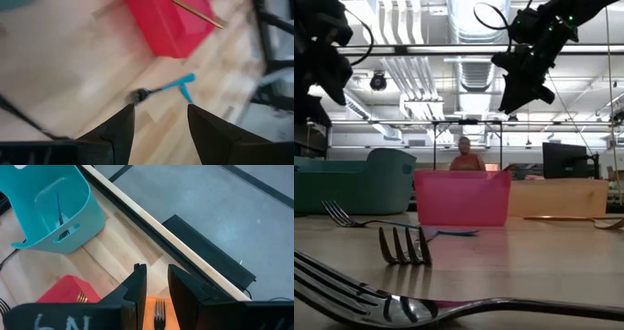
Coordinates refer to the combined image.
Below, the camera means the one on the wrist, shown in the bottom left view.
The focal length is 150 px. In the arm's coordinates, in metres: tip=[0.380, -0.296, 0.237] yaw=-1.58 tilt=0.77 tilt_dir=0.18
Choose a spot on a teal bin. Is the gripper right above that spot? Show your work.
Teal bin: pixel (60, 207)
Spot straight below the gripper: (171, 296)
Gap right in the image ≈ -0.305 m
Gap up in the image ≈ 0.252 m
Image right, in the arm's axes = (cos(yaw), sin(yaw)) = (cos(-1.58), sin(-1.58)) = (-0.009, -1.000)
Image up, in the arm's axes = (-sin(yaw), cos(yaw)) = (1.000, -0.009)
Move = gap right * image right + gap up * image up = -0.305 * (-0.009, -1.000) + 0.252 * (1.000, -0.009) = (0.255, 0.303) m
Goal = tip + move = (0.380, -0.296) + (0.255, 0.303) = (0.635, 0.007) m
Distance to move = sqrt(0.255^2 + 0.303^2) = 0.396 m
Lined up (within 0.02 m)? 0.396 >= 0.02, so no
